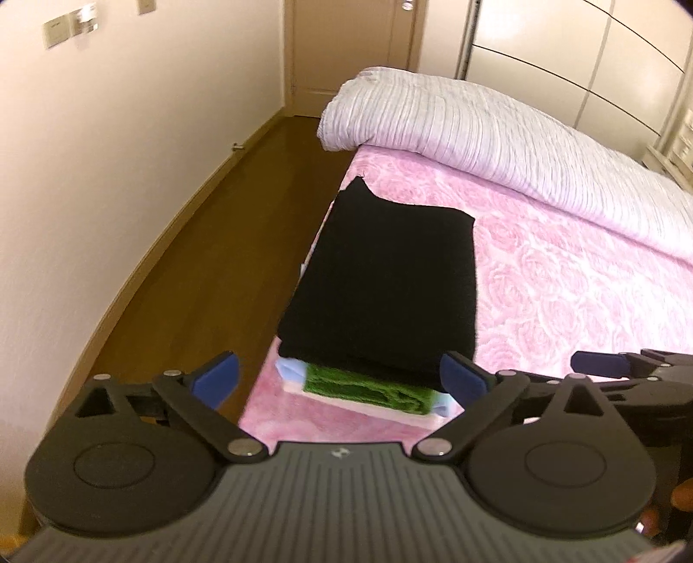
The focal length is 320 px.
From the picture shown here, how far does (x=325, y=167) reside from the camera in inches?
67.32

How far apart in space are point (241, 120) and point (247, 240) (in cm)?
75.6

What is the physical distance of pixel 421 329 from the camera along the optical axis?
0.31 metres

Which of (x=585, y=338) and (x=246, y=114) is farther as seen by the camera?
(x=246, y=114)

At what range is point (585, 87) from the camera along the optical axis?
1353mm

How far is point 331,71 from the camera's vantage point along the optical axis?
5.992 ft

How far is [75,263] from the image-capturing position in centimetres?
78.5

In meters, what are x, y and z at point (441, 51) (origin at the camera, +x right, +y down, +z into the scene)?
(0.619, -1.378, 1.545)

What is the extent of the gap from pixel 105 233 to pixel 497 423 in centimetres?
120.4

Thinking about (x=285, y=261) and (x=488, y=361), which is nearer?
(x=488, y=361)

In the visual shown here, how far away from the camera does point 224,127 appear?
1.46 meters

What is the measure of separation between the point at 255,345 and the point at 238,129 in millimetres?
1192

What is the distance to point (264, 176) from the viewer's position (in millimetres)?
1649

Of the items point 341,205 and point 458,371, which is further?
point 341,205

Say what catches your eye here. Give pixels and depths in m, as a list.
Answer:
- green knit (368, 388): 0.331 m
- pink bed (563, 269): 0.658 m
- door (347, 52): 1.696 m
- rolled pale striped duvet (498, 130): 0.791 m
- folded black garment (386, 282): 0.346 m
- cream wall (108, 152): 0.805 m

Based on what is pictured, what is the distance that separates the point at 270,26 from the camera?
1464mm

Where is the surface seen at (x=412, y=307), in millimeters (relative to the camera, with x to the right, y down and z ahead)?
(76, 31, 330)

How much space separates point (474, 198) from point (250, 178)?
4.066 feet
